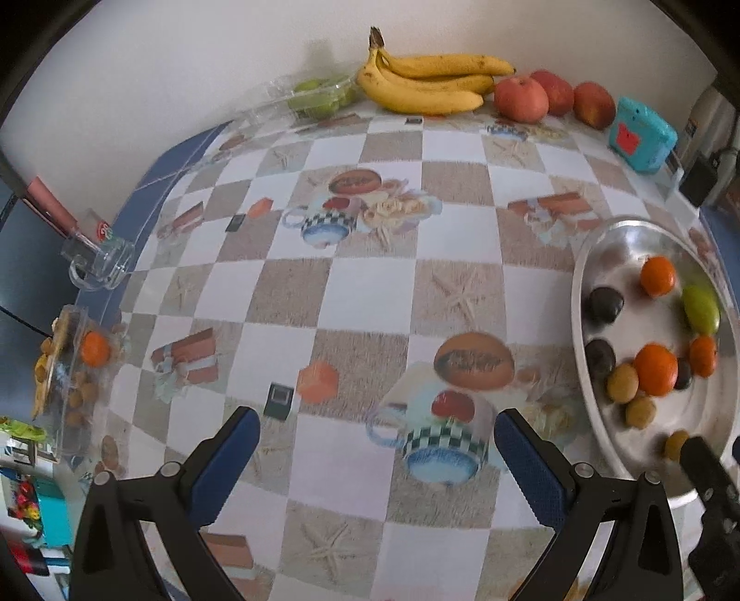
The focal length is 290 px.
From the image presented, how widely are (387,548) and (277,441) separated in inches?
4.07

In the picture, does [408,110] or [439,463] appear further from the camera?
[408,110]

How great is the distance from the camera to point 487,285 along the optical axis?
0.193 metres

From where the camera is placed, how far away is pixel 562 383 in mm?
157

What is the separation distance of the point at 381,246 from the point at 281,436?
0.162 meters

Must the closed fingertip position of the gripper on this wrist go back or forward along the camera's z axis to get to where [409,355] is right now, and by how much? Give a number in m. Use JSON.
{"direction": "forward", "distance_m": 0.054}

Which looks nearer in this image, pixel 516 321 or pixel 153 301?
pixel 516 321

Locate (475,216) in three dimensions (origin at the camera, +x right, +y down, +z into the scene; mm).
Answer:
(85, -92, 217)

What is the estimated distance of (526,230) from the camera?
0.204 meters

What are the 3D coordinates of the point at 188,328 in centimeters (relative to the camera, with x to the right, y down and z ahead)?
(-17.7, 0.3, 22.8)

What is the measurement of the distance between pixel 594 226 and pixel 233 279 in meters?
0.340

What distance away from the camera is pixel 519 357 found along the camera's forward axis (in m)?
0.170

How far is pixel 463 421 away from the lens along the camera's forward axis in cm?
16.1

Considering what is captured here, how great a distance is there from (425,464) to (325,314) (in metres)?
0.124

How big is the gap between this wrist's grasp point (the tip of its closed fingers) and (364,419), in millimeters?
49

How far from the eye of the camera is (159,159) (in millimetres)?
460

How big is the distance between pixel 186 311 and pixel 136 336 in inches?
3.66

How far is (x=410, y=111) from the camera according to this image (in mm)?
286

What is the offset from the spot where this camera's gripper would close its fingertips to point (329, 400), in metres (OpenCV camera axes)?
(-0.029, 0.015, 0.050)

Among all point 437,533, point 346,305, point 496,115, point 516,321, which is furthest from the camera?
point 496,115

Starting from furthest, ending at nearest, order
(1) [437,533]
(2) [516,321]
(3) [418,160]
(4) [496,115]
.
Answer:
(4) [496,115] → (3) [418,160] → (2) [516,321] → (1) [437,533]

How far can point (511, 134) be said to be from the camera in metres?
0.251

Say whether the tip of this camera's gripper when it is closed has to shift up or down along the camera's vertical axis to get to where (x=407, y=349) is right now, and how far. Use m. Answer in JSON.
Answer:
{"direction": "up", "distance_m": 0.019}

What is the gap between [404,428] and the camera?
0.166m

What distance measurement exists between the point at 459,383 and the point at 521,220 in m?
0.150

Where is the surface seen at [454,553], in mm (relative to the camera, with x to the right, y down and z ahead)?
(49, 141, 129)

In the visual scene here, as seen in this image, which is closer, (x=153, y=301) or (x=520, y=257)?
(x=520, y=257)
